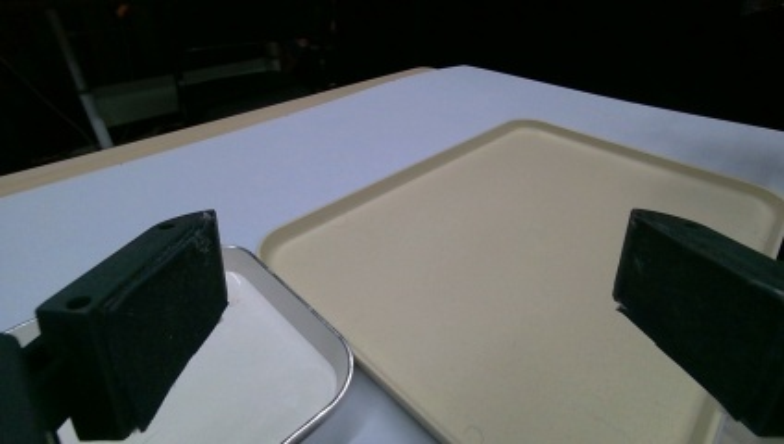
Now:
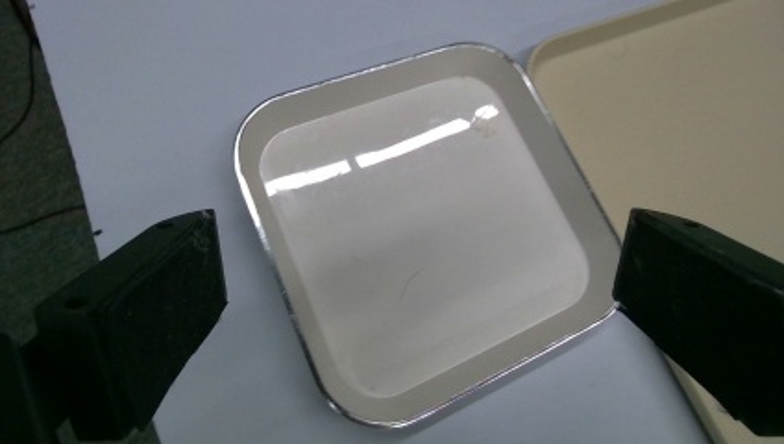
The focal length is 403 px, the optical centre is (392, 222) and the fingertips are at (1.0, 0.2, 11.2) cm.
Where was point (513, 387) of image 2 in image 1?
out of view
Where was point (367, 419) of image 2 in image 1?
out of view
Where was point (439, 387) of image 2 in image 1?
out of view
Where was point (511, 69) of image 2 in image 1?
[247, 256]
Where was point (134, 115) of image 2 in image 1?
out of view
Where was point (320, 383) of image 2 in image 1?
out of view
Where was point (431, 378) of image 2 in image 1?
out of view
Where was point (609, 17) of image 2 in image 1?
[321, 206]
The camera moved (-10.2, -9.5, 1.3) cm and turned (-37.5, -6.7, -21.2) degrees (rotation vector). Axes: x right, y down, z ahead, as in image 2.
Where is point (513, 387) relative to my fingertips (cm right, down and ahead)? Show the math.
Same point in image 1: out of view, so can't triangulate
Estimated depth ~ 17.9 cm
Right of the camera = (x - centre x) * depth / focal length = (513 - 392) * 17.9 / 403 = 5.4 cm
Down from the camera = (y - centre y) * depth / focal length = (387 - 222) * 17.9 / 403 = 7.3 cm
Offset = (right, down, depth) - fingertips = (5.4, 7.3, 17.9) - (1.0, 0.2, 11.2) = (4.4, 7.1, 6.7) cm
Between the fingers? no
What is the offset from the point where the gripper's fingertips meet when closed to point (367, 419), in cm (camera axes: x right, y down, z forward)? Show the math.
Same point in image 1: out of view, so can't triangulate
Estimated depth ~ 16.0 cm
Right of the camera = (x - centre x) * depth / focal length = (367 - 392) * 16.0 / 403 = -1.0 cm
Down from the camera = (y - centre y) * depth / focal length = (419 - 222) * 16.0 / 403 = 7.8 cm
Offset = (right, down, depth) - fingertips = (-1.0, 7.8, 16.0) - (1.0, 0.2, 11.2) = (-2.0, 7.6, 4.8) cm
Between the fingers? no
